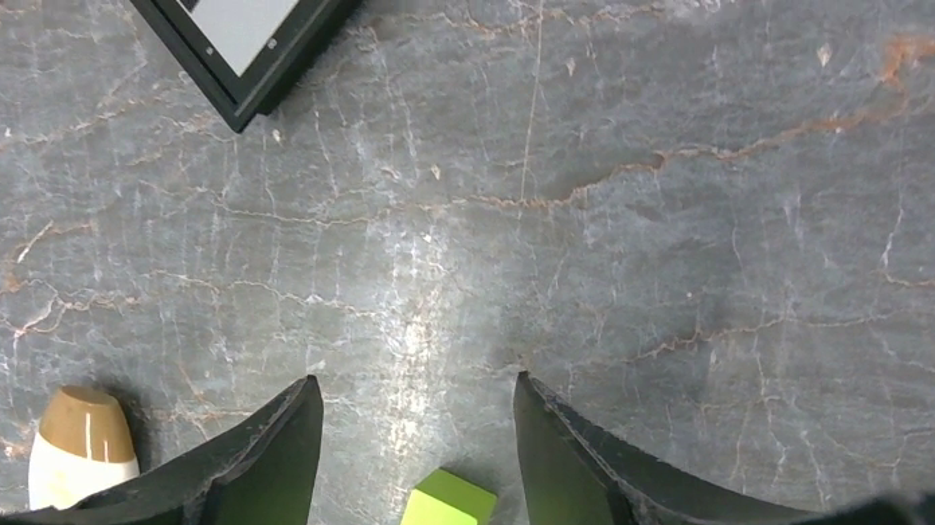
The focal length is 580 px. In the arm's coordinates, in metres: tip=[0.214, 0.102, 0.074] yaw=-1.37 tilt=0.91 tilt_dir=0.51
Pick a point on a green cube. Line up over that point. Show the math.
Green cube: pixel (452, 504)
Going straight down, the gripper lands at: (487, 364)
Offset right in the picture ≈ -0.007 m
Offset up in the picture ≈ -0.045 m
Picture right, in the arm's axes = (cos(yaw), sin(yaw)) = (cos(-1.37), sin(-1.37)) = (0.199, -0.980)
Picture up, in the arm's axes = (-sin(yaw), cos(yaw)) = (0.980, 0.199)
Move = offset right * picture right + offset up * picture up = -0.007 * (0.199, -0.980) + (-0.045) * (0.980, 0.199) = (-0.045, -0.002) m
Target = tip + move = (0.214, 0.102) + (-0.045, -0.002) = (0.169, 0.100) m
Length of the move = sqrt((-0.045)^2 + (-0.002)^2) = 0.045 m
Lined up already (within 0.02 m)? 0.045 >= 0.02, so no
